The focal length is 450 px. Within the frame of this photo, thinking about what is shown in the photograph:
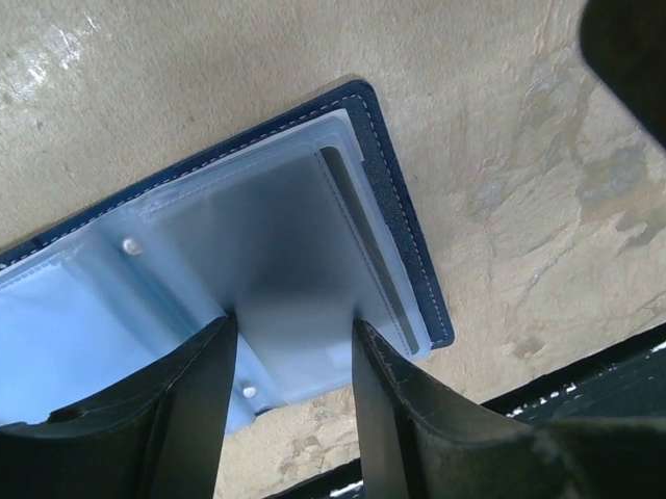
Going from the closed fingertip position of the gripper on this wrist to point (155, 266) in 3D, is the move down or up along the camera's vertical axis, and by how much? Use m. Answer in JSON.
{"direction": "up", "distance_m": 0.020}

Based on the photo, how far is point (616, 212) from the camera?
162 mm

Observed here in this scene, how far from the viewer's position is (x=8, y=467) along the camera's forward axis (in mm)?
41

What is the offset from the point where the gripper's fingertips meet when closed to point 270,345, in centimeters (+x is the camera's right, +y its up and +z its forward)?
(-0.9, -0.9, 1.2)

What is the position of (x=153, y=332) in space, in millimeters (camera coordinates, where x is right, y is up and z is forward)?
(-60, -28, 146)

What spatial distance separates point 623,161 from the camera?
0.150 m

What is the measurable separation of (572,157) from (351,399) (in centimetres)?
12.4

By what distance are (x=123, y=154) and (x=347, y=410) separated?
0.136 metres

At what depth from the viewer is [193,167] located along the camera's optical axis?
12.3cm

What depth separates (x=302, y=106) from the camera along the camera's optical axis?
0.392ft

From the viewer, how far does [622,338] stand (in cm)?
20.1

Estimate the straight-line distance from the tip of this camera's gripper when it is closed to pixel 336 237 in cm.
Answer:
3.4

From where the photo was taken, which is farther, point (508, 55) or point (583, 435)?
point (508, 55)

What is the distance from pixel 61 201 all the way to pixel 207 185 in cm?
4.1

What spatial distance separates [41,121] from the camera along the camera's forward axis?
0.110 metres

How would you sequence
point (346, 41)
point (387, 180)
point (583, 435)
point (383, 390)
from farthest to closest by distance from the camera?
point (387, 180), point (346, 41), point (383, 390), point (583, 435)

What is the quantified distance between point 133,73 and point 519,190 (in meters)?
0.120

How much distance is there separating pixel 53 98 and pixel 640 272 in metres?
0.210

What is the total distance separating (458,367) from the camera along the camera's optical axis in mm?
191

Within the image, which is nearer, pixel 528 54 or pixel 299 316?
pixel 528 54

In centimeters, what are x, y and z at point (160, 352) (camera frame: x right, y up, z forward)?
(-5.9, -3.6, 15.1)

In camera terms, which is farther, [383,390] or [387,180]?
[387,180]

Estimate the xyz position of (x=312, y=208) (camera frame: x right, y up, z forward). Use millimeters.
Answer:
(-6, 12, 134)

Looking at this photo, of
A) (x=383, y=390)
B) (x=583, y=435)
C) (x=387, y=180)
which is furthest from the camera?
(x=387, y=180)

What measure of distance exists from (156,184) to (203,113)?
24mm

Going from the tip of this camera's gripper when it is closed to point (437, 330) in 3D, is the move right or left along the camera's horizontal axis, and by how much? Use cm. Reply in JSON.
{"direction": "right", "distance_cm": 5.4}

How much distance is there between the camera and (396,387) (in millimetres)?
90
